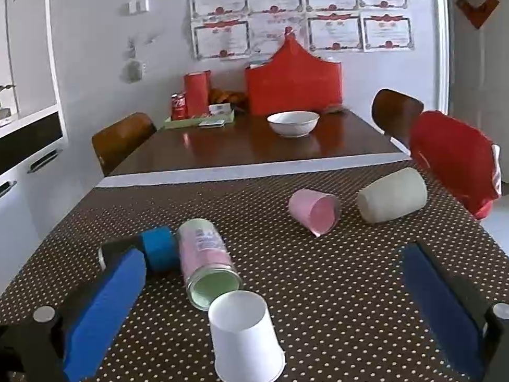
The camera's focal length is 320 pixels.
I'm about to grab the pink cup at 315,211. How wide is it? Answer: Around 88 millimetres
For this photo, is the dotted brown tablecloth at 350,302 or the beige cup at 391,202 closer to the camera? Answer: The dotted brown tablecloth
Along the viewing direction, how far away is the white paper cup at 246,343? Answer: Around 244 millimetres
